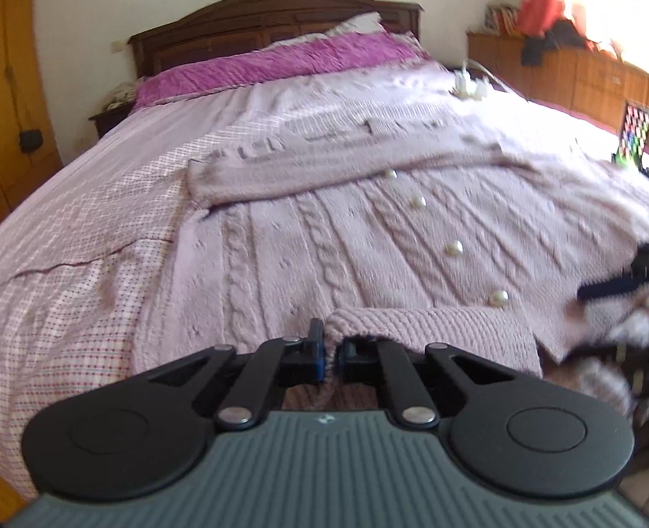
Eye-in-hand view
Input: What is the distance between the camera and the dark wooden headboard at x=238, y=25, in cm? Roughly is fine.
Output: about 162 cm
Input: Which is further into the scene, the pink checked sheet at x=69, y=262 or the purple cover at x=259, y=67?
Output: the purple cover
Input: How far away does point x=535, y=97 sit from the point where this was shot, in cm? Roughly is fine.
Output: about 150 cm
Input: Which one is more in the foreground, point x=232, y=155 or point x=584, y=337?
Output: point x=584, y=337
Input: Would you say point x=261, y=62 sits under 70 cm away from the camera? Yes or no?
Output: no
Input: Need the closer of point x=516, y=226 and point x=578, y=366 to the camera.
Output: point x=578, y=366
